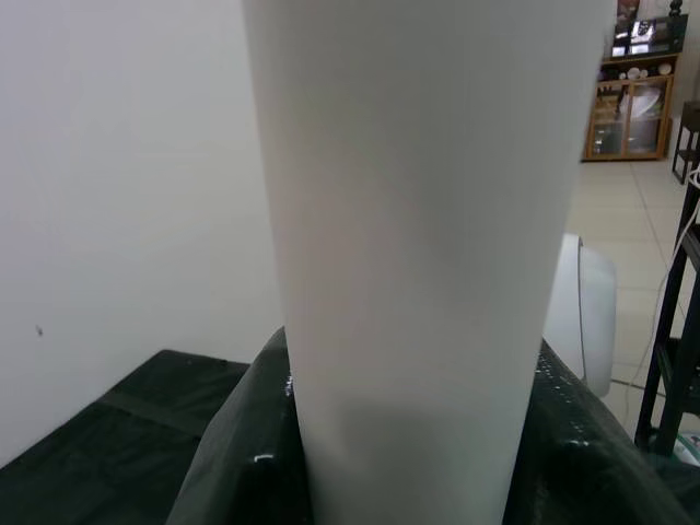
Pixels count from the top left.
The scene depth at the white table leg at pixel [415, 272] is 5.3 cm.
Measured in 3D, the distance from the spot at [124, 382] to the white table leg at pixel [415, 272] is 59.1 cm.
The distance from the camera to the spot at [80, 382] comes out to 51.7 cm.
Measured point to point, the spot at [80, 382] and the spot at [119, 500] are 18.8 cm apart.
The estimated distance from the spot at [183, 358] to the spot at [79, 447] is 16.4 cm.
